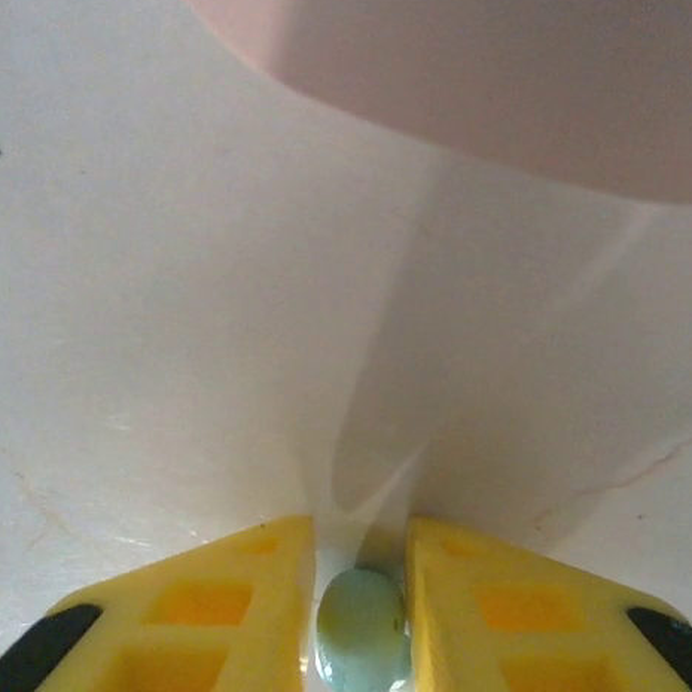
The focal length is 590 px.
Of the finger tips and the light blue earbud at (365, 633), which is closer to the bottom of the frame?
the light blue earbud at (365, 633)
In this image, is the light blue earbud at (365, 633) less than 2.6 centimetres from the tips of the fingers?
yes
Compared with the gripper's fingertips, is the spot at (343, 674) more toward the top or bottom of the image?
bottom
